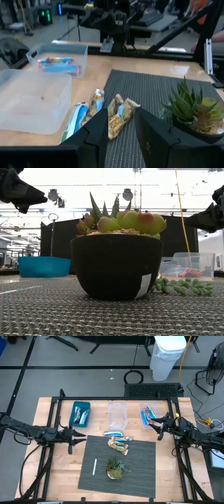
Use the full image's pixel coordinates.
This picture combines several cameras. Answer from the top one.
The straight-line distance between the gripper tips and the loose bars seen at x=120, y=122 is 25 cm.
